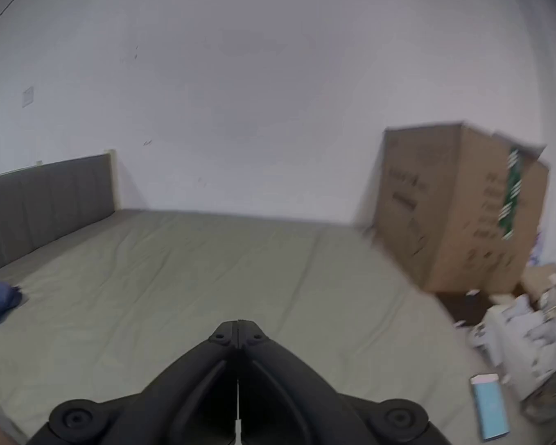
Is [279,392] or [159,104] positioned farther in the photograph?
[159,104]

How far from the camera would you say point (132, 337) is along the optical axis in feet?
1.232

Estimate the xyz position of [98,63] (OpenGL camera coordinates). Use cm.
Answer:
(-109.7, 106.2, -95.5)

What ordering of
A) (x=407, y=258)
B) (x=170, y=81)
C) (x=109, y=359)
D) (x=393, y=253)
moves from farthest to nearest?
(x=170, y=81) → (x=393, y=253) → (x=407, y=258) → (x=109, y=359)

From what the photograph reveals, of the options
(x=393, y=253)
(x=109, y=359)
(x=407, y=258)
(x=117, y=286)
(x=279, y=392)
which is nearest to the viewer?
(x=279, y=392)

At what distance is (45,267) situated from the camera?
526mm

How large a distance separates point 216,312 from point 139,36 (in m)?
1.539

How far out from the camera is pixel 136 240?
823 mm

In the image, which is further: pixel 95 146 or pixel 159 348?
pixel 95 146

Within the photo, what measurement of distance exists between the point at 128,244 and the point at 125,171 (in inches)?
26.73

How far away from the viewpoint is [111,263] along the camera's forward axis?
62.8 centimetres

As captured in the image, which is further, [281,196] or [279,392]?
[281,196]

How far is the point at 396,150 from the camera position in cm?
94.0

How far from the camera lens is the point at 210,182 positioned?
1197 millimetres

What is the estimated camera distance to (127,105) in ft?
3.490

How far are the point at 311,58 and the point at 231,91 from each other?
0.438 metres

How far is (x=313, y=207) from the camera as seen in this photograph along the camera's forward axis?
1.204 meters

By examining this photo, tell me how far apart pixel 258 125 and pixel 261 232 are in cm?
53.1

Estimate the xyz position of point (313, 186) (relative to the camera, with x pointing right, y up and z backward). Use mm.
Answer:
(184, 181, -1172)

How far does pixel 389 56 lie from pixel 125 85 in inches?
58.25

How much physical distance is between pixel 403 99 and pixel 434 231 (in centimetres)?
75.1

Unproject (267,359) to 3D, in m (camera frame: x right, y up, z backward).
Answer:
(-0.002, -0.049, -0.074)

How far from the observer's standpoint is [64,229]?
79.2cm
